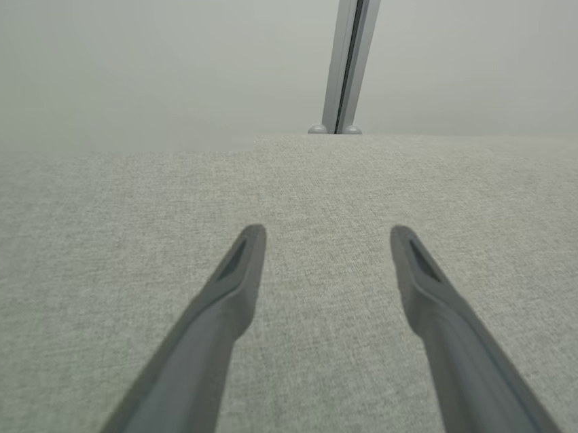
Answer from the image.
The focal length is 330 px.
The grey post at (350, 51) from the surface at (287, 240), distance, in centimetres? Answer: It comes to 49.3 cm.
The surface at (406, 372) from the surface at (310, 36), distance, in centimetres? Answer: It comes to 53.2 cm.
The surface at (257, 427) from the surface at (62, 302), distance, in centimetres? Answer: It comes to 10.1 cm.
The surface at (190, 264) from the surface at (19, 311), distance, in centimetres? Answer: It comes to 7.0 cm.
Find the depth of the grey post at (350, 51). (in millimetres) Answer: I'd estimate 565 mm.
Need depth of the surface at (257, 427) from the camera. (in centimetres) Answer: That's 11.9 cm.
